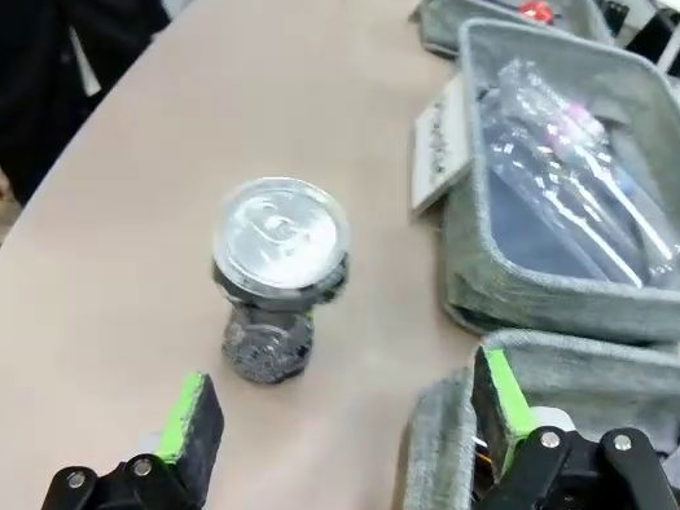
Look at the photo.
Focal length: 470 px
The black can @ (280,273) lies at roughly 7.1 in from the camera.
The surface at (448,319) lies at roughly 12.7 in from the camera.
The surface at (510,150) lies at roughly 16.3 in from the camera.
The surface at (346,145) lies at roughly 16.0 in from the camera.
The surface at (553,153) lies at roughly 15.9 in from the camera.
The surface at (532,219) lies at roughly 14.8 in from the camera.
